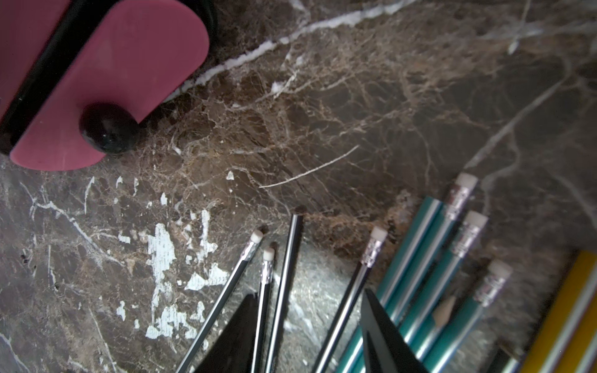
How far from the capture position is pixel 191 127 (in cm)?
15.9

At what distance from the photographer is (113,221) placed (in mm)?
204

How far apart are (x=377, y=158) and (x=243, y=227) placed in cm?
9.6

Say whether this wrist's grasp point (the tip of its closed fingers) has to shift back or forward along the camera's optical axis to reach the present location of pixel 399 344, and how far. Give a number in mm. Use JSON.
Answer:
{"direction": "back", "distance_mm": 32}

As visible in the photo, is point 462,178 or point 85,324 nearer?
point 462,178

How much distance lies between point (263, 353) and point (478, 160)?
16.5cm

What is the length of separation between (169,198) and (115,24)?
0.111 m

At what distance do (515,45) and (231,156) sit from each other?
15.3cm

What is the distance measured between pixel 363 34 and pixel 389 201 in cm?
8.3

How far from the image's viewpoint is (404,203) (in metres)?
0.107

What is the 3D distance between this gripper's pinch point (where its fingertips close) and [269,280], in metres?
0.047

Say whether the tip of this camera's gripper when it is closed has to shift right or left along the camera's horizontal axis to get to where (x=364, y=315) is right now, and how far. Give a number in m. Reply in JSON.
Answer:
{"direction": "right", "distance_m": 0.022}

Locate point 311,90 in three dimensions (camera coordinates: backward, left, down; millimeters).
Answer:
(-122, -9, -52)

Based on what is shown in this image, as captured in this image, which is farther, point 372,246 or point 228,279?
point 228,279

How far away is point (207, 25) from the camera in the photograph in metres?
0.127

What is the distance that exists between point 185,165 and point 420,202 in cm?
16.1

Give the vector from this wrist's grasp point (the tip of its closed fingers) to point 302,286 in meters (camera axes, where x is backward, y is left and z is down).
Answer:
(-0.037, 0.001, 0.007)

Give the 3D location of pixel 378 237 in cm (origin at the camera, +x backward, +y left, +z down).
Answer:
(-11.2, -4.4, 2.5)

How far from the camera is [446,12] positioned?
96 mm

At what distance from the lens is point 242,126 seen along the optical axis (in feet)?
0.463

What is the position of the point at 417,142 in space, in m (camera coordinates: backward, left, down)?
(-0.103, -0.060, -0.020)

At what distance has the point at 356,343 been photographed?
115 mm

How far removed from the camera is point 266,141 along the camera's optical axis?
13.5 cm

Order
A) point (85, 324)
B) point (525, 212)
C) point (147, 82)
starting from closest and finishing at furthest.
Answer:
point (525, 212), point (147, 82), point (85, 324)

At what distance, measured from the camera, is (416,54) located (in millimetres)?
101

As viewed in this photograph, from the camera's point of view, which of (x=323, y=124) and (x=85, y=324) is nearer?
(x=323, y=124)

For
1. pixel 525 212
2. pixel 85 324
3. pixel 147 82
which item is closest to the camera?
pixel 525 212
